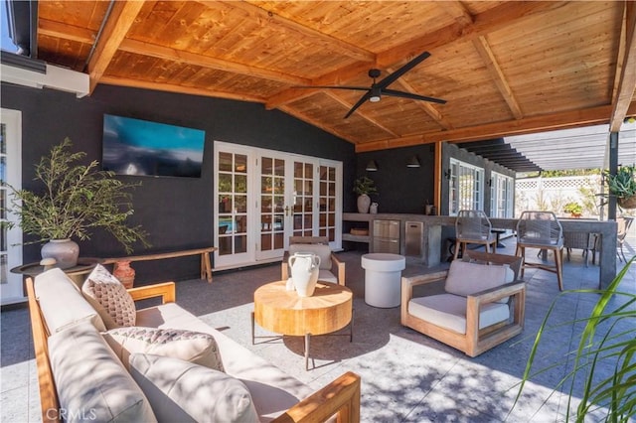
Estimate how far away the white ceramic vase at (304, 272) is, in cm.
255.1
